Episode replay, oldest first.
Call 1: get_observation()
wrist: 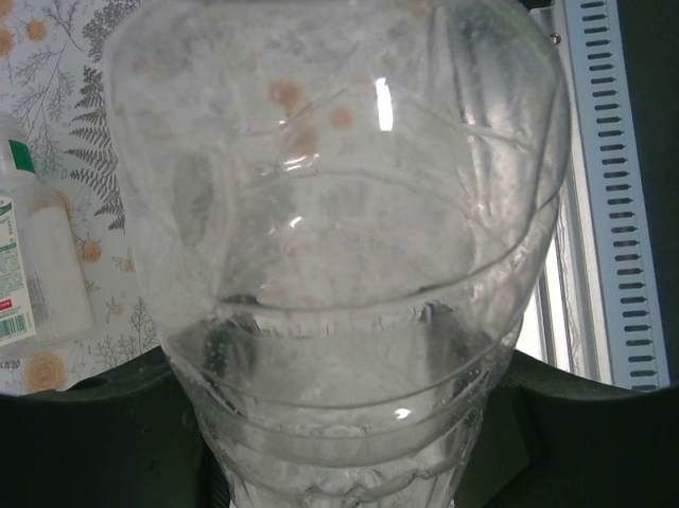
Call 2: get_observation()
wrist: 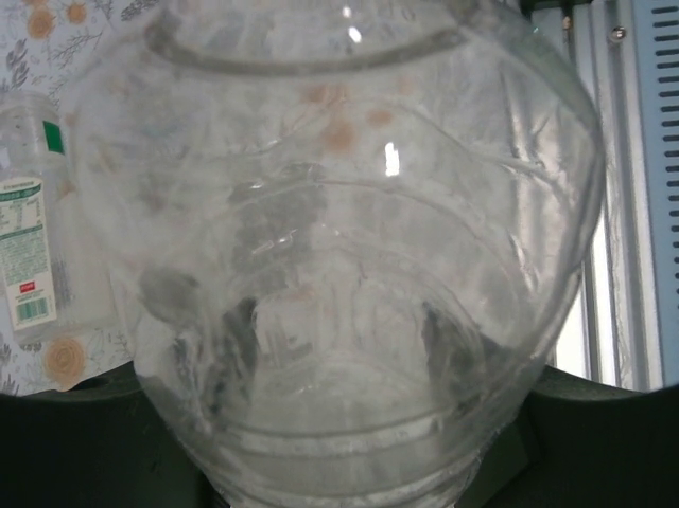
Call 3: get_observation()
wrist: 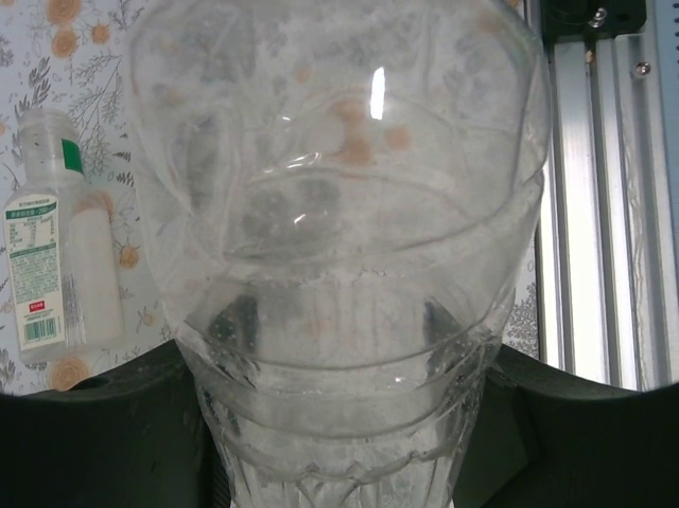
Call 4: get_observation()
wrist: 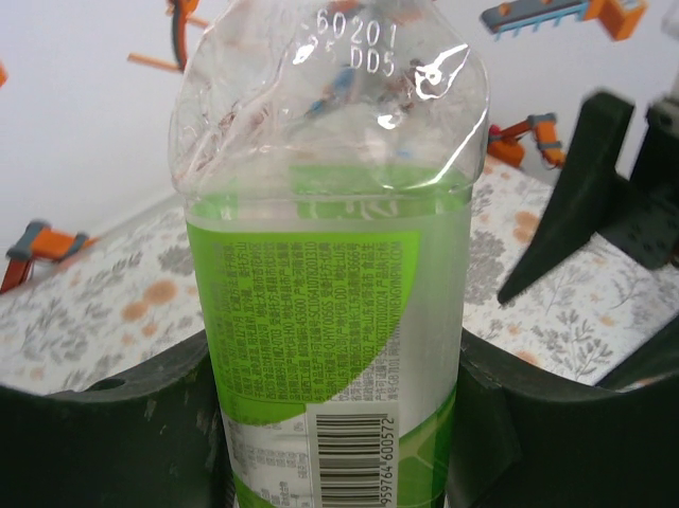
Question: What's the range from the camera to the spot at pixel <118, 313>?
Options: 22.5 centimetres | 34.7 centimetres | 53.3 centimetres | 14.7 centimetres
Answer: 53.3 centimetres

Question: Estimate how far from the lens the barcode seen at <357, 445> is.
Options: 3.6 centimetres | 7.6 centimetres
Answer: 7.6 centimetres

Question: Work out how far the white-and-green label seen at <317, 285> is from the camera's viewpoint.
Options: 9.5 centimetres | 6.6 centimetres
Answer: 6.6 centimetres

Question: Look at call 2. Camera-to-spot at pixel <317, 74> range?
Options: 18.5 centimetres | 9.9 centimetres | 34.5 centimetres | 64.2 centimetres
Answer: 34.5 centimetres

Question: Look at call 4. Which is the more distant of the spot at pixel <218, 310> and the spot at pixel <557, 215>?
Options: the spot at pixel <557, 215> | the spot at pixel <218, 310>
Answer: the spot at pixel <557, 215>

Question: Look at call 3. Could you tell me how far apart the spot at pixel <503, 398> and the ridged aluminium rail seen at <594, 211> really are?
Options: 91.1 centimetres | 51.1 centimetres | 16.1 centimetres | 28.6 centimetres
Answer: 28.6 centimetres

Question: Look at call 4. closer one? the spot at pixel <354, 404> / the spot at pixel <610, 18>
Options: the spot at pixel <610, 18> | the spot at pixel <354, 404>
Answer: the spot at pixel <354, 404>

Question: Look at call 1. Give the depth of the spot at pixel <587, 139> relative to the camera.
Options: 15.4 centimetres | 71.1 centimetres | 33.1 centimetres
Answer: 33.1 centimetres

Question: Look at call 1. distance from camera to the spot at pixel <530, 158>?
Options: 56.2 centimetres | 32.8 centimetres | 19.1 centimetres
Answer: 32.8 centimetres

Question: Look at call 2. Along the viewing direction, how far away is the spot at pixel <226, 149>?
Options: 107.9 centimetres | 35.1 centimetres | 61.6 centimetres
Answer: 35.1 centimetres

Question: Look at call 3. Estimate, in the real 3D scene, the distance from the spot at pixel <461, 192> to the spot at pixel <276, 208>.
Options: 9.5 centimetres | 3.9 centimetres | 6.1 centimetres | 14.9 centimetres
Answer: 14.9 centimetres

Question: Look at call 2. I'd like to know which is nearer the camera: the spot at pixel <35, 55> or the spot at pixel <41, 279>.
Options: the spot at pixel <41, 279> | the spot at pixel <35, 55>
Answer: the spot at pixel <41, 279>

